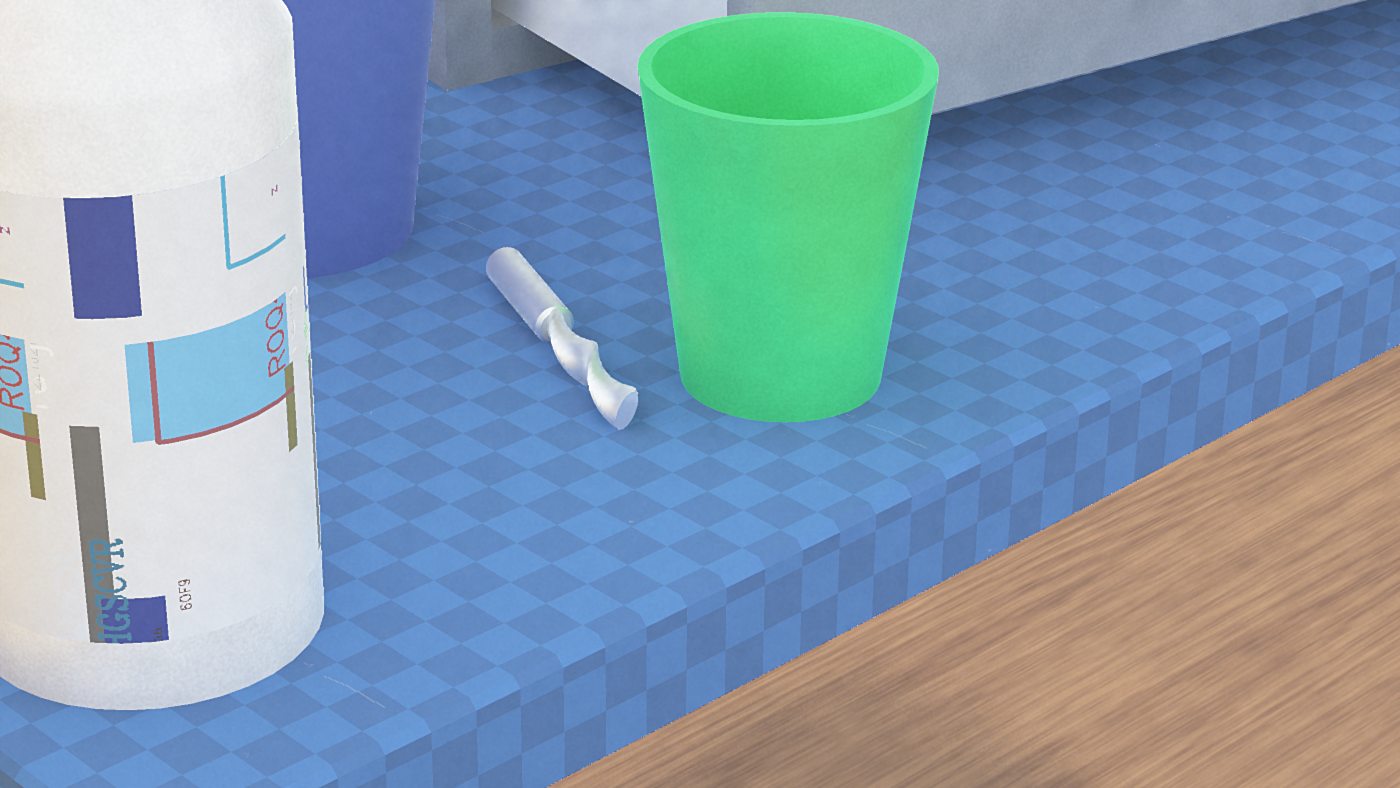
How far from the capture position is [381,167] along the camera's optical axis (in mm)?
754

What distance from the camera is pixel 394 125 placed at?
2.465 ft

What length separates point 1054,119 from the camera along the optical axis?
33.55 inches

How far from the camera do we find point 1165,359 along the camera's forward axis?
2.381 feet

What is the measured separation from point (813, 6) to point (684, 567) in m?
0.19

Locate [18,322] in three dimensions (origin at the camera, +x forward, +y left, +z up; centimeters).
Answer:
(55.6, 12.2, 1.3)

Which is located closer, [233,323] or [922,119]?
[233,323]

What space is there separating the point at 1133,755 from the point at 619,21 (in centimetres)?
98.2

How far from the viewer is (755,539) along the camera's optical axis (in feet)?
2.14

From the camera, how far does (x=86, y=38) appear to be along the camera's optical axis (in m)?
0.54

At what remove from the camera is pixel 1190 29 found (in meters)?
0.85

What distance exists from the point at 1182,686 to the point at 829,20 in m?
1.14

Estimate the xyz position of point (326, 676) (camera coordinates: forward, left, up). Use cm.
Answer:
(60.3, 7.2, -5.5)

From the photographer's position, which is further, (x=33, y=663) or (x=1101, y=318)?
(x=1101, y=318)

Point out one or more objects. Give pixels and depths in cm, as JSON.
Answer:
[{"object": "cup", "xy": [784, 203], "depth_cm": 66.3}]

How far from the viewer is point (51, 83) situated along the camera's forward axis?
534 mm

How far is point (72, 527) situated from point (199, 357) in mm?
42

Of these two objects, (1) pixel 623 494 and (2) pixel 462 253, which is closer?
(1) pixel 623 494
